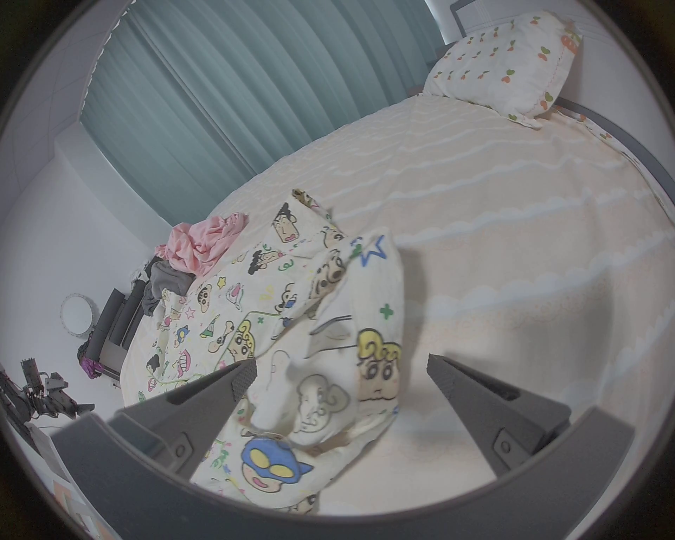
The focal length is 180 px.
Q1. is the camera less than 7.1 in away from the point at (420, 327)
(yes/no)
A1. yes

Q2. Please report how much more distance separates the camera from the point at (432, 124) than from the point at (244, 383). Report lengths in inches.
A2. approx. 9.5 in

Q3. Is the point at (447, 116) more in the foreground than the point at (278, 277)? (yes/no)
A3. no

